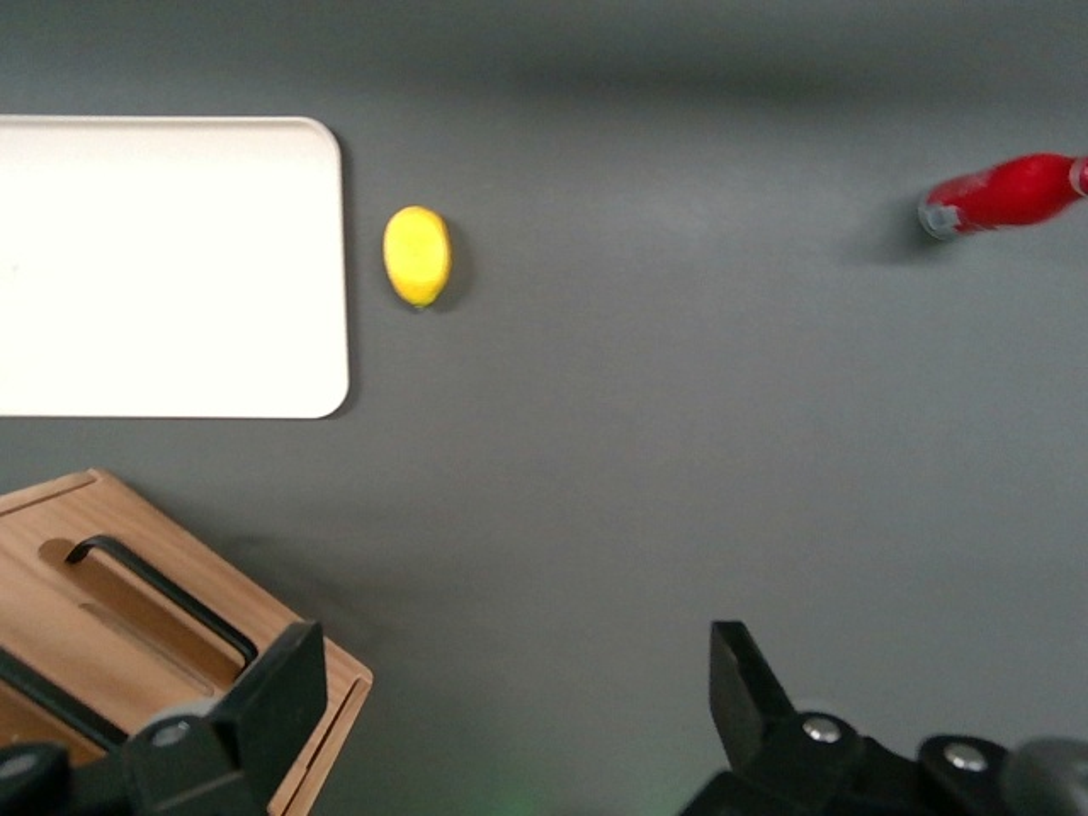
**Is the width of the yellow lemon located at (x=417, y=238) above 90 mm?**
No

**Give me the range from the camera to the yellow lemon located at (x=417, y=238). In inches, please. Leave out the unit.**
22.1

